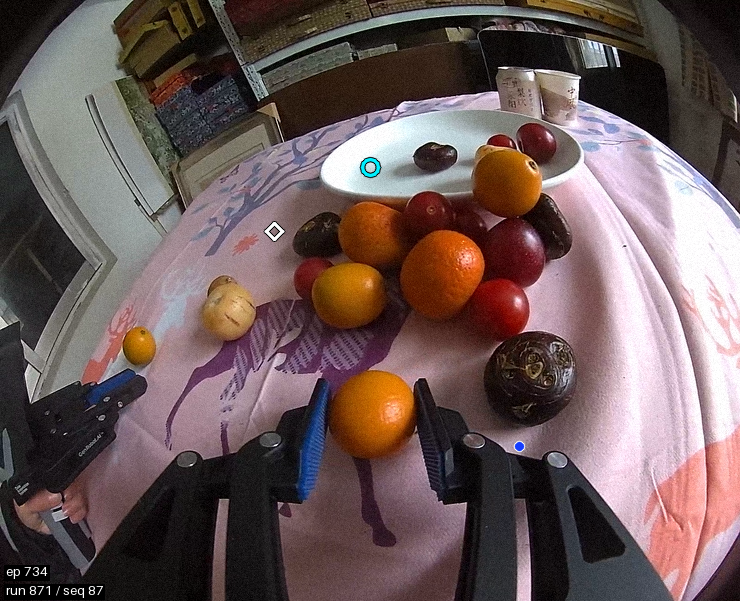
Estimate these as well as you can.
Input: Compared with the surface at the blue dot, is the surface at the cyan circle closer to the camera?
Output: No.
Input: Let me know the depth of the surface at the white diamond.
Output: The camera sees the surface at the white diamond at a depth of 26.7 centimetres.
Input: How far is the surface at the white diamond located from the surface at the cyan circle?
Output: A straight line from the surface at the white diamond to the surface at the cyan circle would be 12.3 centimetres long.
